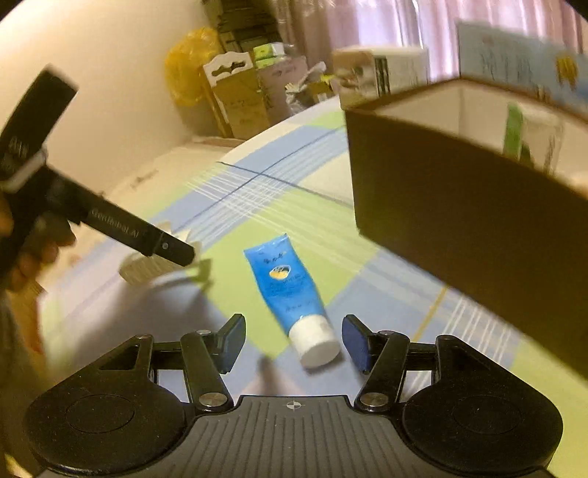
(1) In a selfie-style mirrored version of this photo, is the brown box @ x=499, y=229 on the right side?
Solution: No
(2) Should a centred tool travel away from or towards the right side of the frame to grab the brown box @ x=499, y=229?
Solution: Towards
